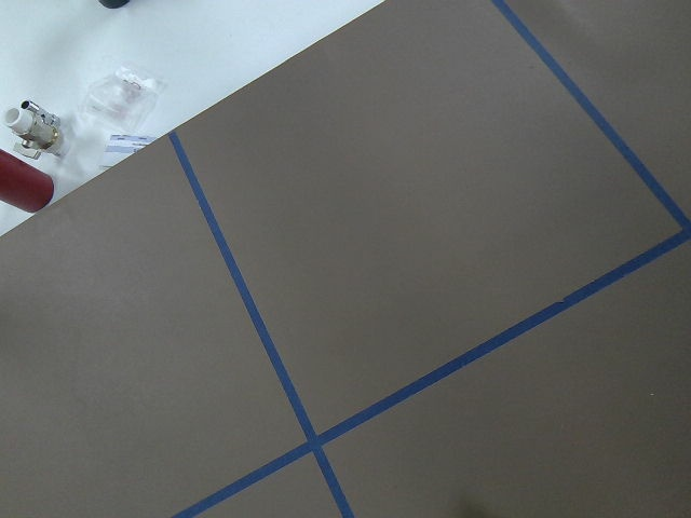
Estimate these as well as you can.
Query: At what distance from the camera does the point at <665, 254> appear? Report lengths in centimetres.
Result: about 45.7 cm
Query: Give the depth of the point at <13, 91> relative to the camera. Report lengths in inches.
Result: about 32.0 in
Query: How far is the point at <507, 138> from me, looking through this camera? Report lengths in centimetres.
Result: about 51.6 cm
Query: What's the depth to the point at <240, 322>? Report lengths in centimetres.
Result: about 52.8 cm
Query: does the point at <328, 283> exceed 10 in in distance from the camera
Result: yep
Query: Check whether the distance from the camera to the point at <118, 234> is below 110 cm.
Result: yep
